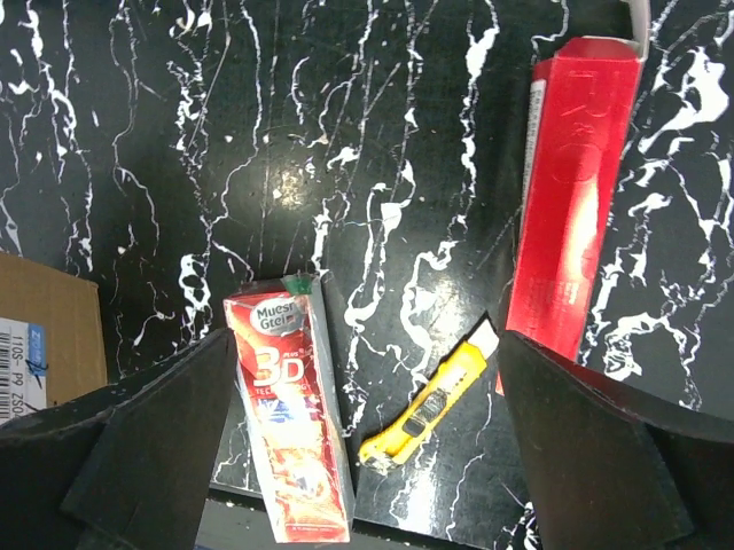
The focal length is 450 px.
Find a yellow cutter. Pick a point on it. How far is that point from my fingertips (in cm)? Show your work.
Where the fingertips would meet: at (366, 338), depth ≈ 14.9 cm
Yellow cutter: at (436, 406), depth ≈ 31.8 cm
Ahead = object depth - fingertip depth = 31.8 - 14.9 = 16.9 cm
Right of the fingertips ≈ 4.8 cm
Down from the fingertips ≈ 7.0 cm
Total distance = √(ahead² + right² + down²) = √(16.9² + 4.8² + 7.0²) = 18.9 cm
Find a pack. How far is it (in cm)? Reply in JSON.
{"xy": [293, 414], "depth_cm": 30.8}
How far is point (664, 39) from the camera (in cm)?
24.4
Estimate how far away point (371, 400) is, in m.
0.34
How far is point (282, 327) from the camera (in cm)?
29.0
